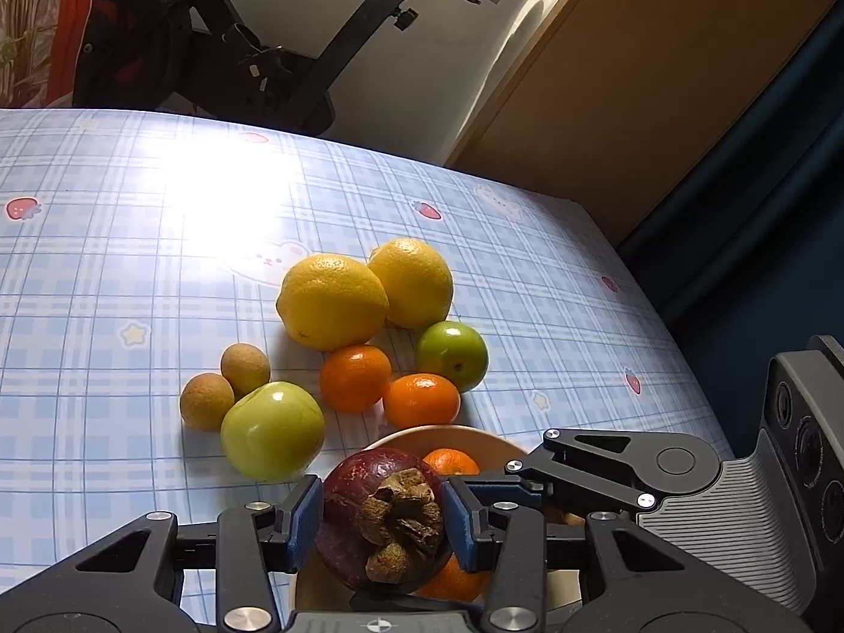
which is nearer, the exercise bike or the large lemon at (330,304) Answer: The large lemon.
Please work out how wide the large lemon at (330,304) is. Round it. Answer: 6 cm.
